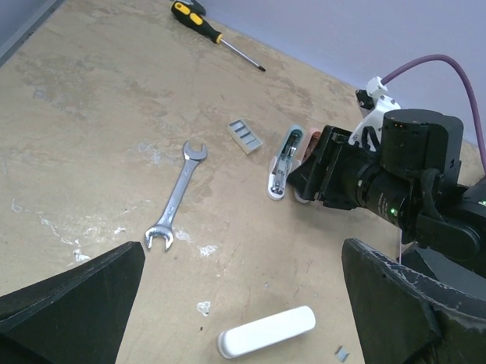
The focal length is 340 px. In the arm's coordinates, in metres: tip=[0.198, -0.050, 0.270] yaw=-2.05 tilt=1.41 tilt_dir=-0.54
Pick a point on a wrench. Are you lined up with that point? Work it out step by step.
Wrench: pixel (194, 156)
Where the gripper would land, going straight down: (159, 337)
Gap right in the image ≈ 0.010 m
Gap up in the image ≈ 0.235 m
Image right, in the arm's axes = (cos(yaw), sin(yaw)) = (cos(-2.05), sin(-2.05)) = (-0.461, -0.887)
Image up, in the arm's axes = (-sin(yaw), cos(yaw)) = (0.887, -0.461)
Move = gap right × image right + gap up × image up = 0.010 × (-0.461, -0.887) + 0.235 × (0.887, -0.461) = (0.204, -0.117) m
Goal = tip + move = (0.198, -0.050) + (0.204, -0.117) = (0.402, -0.167) m
Distance to move = √(0.204² + (-0.117)²) = 0.235 m
Lined up (within 0.02 m)? 0.235 ≥ 0.02, so no
